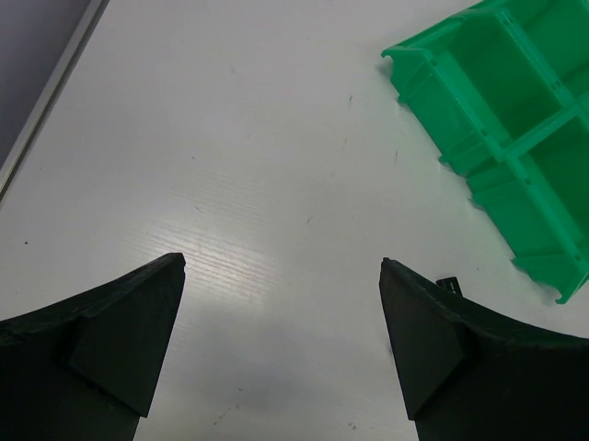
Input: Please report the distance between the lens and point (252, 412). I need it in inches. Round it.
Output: Approximately 14 inches.
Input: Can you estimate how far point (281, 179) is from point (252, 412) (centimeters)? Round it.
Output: My estimate is 24 centimeters.
